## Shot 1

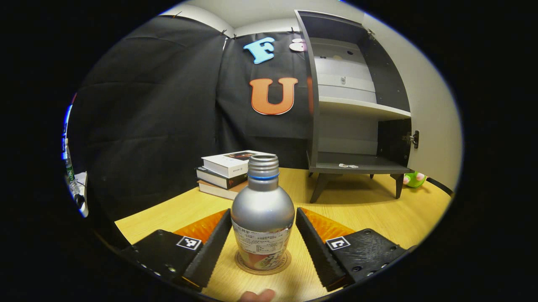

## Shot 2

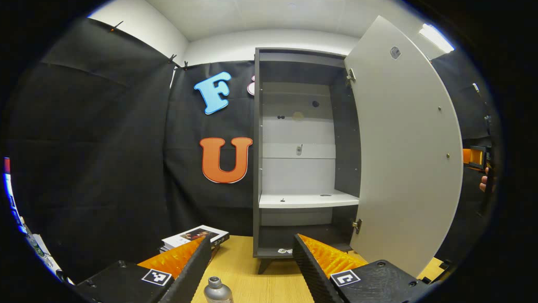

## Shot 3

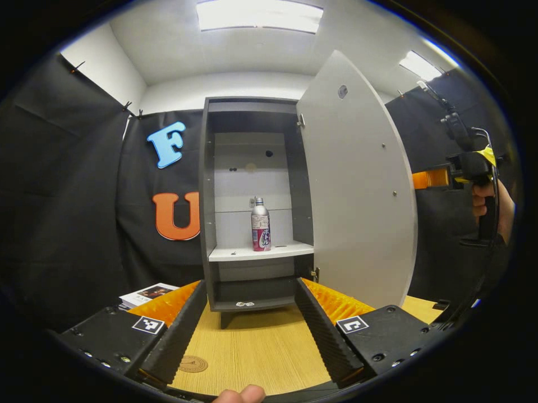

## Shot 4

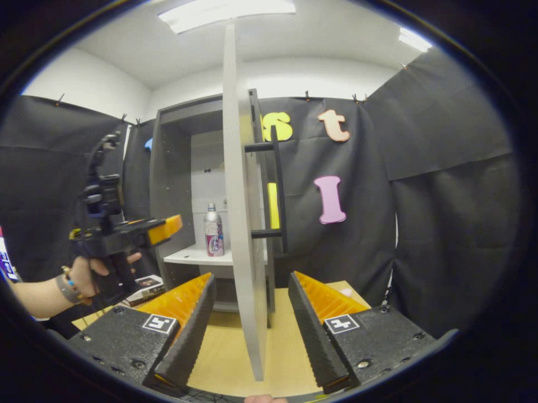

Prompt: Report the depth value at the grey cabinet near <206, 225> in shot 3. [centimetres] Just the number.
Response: 51.3

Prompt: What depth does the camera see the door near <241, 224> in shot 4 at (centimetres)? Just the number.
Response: 13.6

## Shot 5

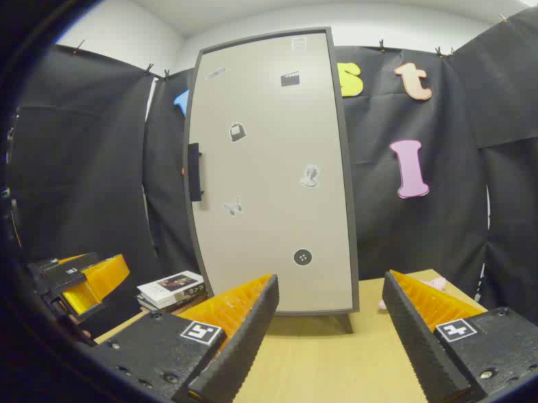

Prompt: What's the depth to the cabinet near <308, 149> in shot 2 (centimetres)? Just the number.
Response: 73.7

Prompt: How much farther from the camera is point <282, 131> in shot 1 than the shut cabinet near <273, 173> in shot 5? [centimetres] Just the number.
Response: 27.4

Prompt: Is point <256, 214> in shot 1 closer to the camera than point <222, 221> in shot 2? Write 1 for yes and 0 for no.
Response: 1

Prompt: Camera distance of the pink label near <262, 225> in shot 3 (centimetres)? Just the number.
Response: 55.8

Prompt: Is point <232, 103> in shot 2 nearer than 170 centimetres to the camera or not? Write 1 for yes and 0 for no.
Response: 1

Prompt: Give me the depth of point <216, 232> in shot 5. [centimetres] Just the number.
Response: 51.9

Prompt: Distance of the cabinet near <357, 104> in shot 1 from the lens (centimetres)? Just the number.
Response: 26.6

